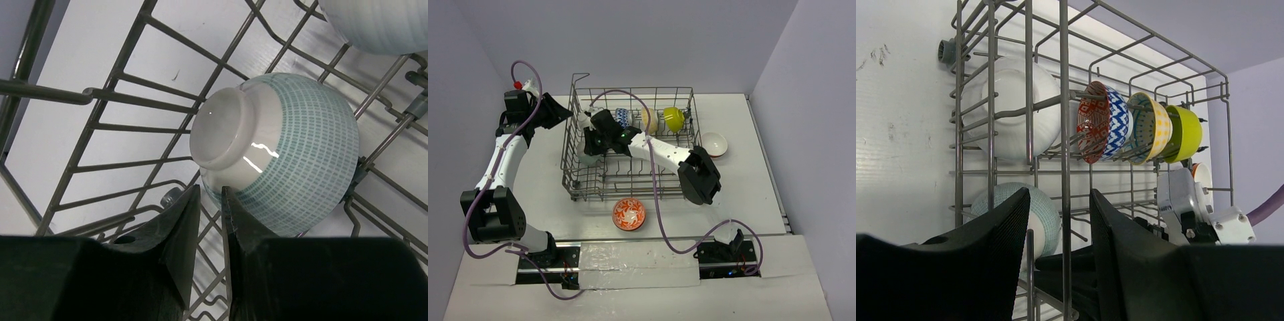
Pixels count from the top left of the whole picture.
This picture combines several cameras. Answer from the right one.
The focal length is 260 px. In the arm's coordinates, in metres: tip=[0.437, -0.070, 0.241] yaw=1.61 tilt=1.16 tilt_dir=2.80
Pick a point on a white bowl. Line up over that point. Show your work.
White bowl: at (1013, 100)
Going straight down, the gripper lands at: (1058, 192)
Error right in the image ~ 0.021 m, ignoring height (the point only appears left of the landing spot because of the viewpoint)
Error up in the image ~ 0.089 m
Image right, in the arm's axes = (cos(yaw), sin(yaw)) = (cos(1.61), sin(1.61)) = (-0.039, 0.999)
Image up, in the arm's axes = (-sin(yaw), cos(yaw)) = (-0.999, -0.039)
Move = error right * image right + error up * image up = 0.021 * (-0.039, 0.999) + 0.089 * (-0.999, -0.039) = (-0.090, 0.018) m
Goal = tip + move = (0.437, -0.070) + (-0.090, 0.018) = (0.347, -0.052) m
Length of the move = sqrt((-0.090)**2 + 0.018**2) = 0.092 m
Lined up before the move (within 0.02 m)? 0.092 >= 0.02, so no
